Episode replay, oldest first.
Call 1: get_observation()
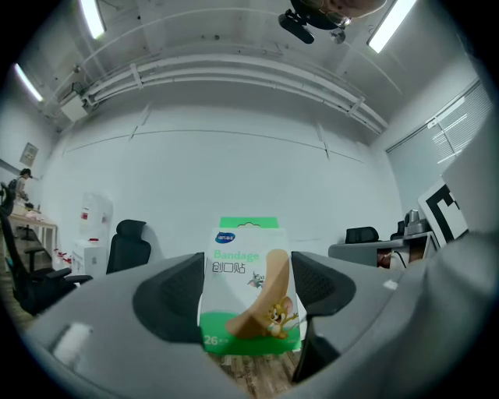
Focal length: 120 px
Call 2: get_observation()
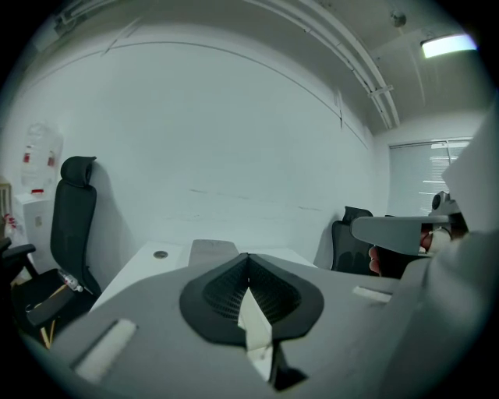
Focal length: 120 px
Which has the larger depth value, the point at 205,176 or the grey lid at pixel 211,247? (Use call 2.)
the point at 205,176
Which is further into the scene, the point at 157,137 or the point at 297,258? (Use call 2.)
the point at 297,258
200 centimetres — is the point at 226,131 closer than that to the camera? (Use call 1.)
yes
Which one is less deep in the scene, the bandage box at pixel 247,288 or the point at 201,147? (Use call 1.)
the bandage box at pixel 247,288
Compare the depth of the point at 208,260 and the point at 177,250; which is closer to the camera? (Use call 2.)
the point at 208,260
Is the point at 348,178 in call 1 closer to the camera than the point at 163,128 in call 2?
no
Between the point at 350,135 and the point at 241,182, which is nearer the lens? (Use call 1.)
the point at 241,182
